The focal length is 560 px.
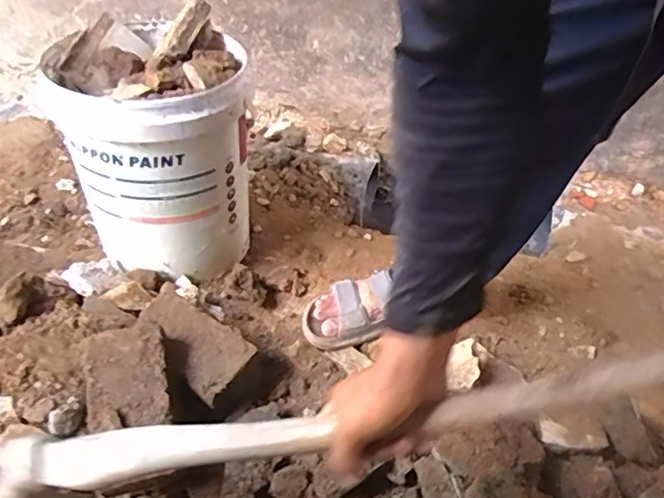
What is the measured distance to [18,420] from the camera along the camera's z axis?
28.44 inches

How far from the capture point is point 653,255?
1.088 metres

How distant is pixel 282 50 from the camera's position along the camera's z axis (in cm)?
125.7

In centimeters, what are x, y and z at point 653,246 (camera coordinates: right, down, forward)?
(64.7, -0.5, 110.0)

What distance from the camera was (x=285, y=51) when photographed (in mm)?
1257

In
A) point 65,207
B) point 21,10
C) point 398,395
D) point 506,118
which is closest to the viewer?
point 506,118

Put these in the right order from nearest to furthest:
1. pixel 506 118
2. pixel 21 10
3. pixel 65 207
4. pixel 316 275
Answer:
pixel 506 118 → pixel 316 275 → pixel 65 207 → pixel 21 10

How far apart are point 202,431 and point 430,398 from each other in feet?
0.698

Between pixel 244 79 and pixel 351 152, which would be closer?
pixel 244 79

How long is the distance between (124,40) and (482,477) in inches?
32.79

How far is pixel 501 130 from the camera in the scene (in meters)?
0.382

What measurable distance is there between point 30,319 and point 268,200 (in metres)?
0.522

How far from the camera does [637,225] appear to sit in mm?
1141

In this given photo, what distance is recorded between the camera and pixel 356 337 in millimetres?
893

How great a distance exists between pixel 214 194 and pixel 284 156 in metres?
0.417

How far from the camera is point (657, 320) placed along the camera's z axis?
976 mm

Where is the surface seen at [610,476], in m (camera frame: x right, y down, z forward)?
(0.367, 0.300, 0.701)

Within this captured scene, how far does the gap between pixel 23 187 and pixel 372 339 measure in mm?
867

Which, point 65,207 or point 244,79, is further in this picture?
point 65,207

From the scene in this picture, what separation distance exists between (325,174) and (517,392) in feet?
2.907

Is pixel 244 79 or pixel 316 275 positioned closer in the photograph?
pixel 244 79

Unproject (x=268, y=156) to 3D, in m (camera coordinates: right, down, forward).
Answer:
(-0.142, -0.207, 1.286)

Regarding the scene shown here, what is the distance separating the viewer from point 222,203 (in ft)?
3.021
